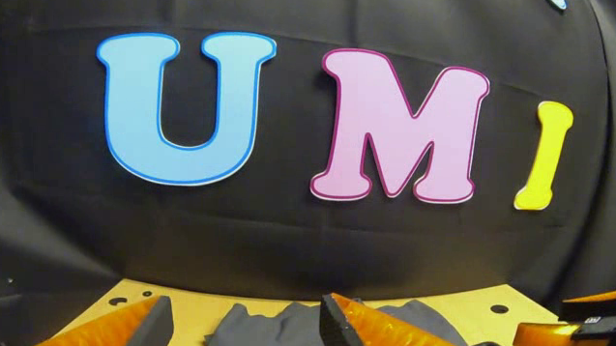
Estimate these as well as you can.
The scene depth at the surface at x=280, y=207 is 56 cm.
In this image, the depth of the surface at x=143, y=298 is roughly 57 cm.
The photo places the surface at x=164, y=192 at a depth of 52 cm.
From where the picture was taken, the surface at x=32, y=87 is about 41 cm away.
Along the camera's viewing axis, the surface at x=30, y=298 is 44 cm out.
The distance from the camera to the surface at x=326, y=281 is 62 cm.
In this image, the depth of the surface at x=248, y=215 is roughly 56 cm.
